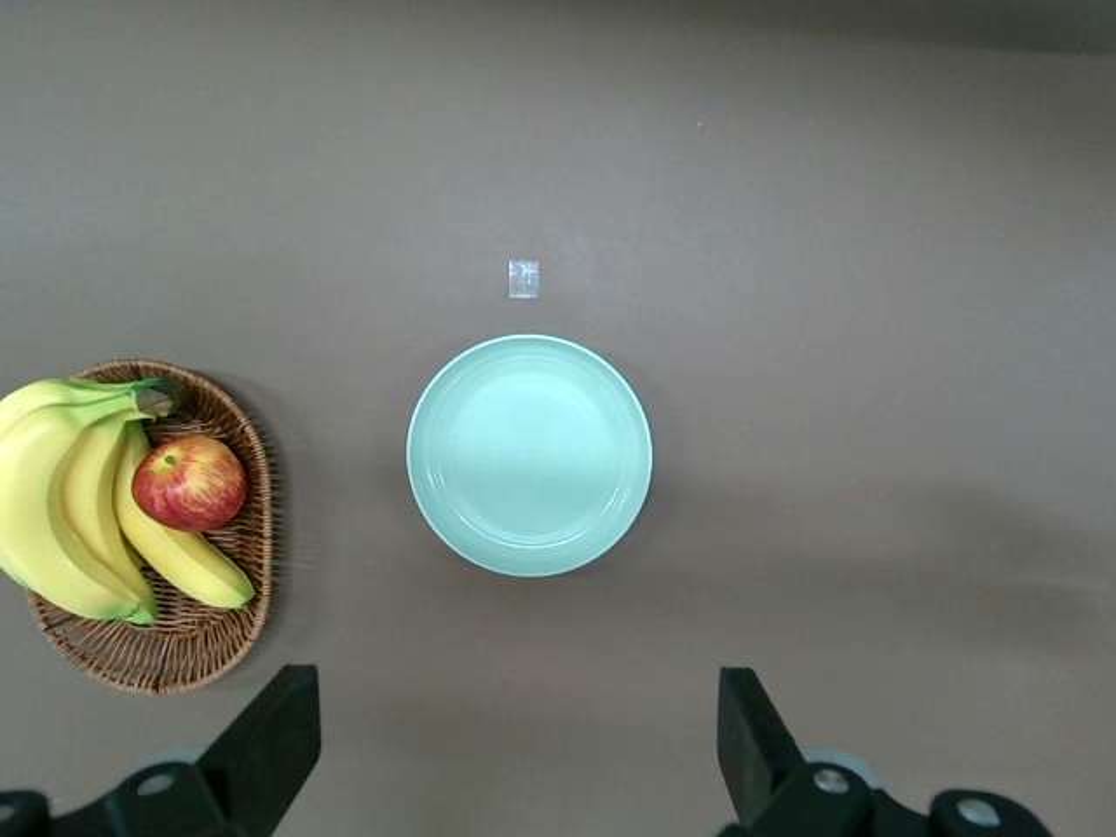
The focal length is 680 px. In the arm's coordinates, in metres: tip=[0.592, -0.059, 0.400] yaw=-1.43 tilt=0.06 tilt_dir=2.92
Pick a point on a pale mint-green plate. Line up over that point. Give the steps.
Pale mint-green plate: pixel (529, 440)
Going straight down, the gripper lands at: (561, 432)
Error right in the image ≈ -0.027 m
Error up in the image ≈ -0.005 m
Image right, in the arm's axes = (cos(yaw), sin(yaw)) = (cos(-1.43), sin(-1.43)) = (0.140, -0.990)
Image up, in the arm's axes = (-sin(yaw), cos(yaw)) = (0.990, 0.140)
Move = error right × image right + error up × image up = -0.027 × (0.140, -0.990) + (-0.005) × (0.990, 0.140) = (-0.009, 0.026) m
Target = tip + move = (0.592, -0.059) + (-0.009, 0.026) = (0.583, -0.033) m
Distance to move = √((-0.009)² + 0.026²) = 0.028 m
Lined up before moving (within 0.02 m)? 0.028 ≥ 0.02, so no
